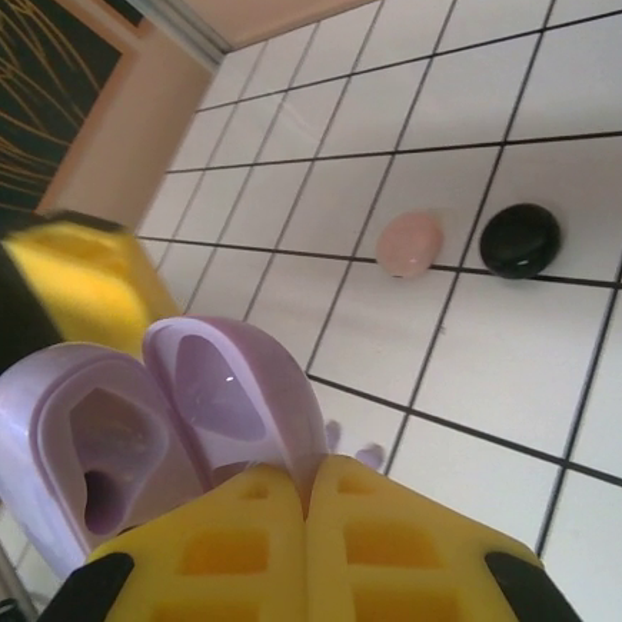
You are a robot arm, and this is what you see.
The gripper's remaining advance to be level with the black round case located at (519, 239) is 24 cm.
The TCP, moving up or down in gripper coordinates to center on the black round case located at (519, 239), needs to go 5 cm down.
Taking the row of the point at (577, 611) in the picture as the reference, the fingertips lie above it.
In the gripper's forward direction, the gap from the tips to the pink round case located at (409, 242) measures 30 cm.
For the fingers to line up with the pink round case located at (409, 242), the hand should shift 8 cm to the right.
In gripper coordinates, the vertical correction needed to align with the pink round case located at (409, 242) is 8 cm down.
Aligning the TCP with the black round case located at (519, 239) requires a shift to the right.
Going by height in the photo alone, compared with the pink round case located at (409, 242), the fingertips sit lower.
